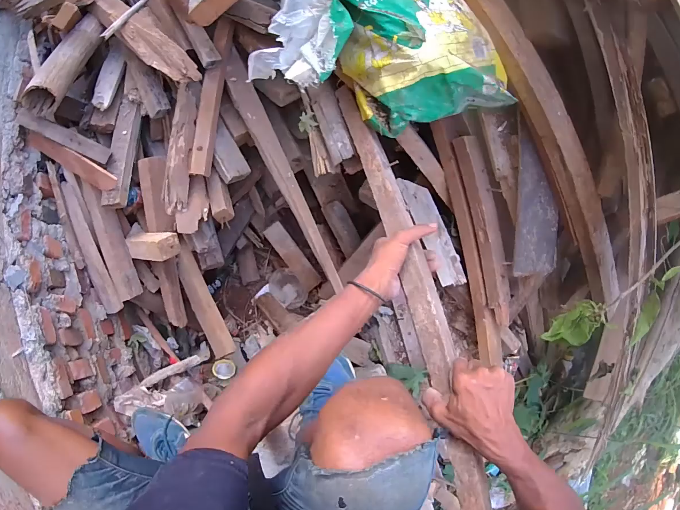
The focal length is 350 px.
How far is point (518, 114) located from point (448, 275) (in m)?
0.370

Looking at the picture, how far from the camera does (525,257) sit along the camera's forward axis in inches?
24.83

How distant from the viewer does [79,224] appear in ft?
2.303

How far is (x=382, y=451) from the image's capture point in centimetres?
20.1

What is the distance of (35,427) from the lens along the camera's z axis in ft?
0.817

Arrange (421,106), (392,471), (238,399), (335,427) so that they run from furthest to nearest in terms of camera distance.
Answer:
1. (421,106)
2. (238,399)
3. (335,427)
4. (392,471)

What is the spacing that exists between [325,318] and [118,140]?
708 mm

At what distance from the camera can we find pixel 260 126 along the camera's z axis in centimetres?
75.0

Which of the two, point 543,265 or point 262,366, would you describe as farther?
point 543,265

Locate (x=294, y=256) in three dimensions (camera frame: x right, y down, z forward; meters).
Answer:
(-0.143, 0.006, 1.110)

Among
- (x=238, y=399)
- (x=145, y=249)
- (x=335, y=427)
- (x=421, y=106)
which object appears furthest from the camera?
(x=145, y=249)

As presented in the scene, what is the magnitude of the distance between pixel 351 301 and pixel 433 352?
126 millimetres

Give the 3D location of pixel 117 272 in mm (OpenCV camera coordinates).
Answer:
(-537, 43, 733)

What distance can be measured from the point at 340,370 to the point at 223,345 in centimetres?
36.4

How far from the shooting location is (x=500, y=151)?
25.12 inches

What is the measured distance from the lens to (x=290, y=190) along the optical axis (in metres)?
0.769

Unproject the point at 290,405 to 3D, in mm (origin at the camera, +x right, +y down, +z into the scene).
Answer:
(-49, 156, 340)

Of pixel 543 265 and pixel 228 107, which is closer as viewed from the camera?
pixel 543 265

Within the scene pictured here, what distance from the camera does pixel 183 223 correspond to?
0.756 m

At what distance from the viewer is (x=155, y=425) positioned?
0.542 metres

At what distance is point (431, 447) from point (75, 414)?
2.182 ft

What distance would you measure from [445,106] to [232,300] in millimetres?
926

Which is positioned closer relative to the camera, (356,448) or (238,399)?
(356,448)
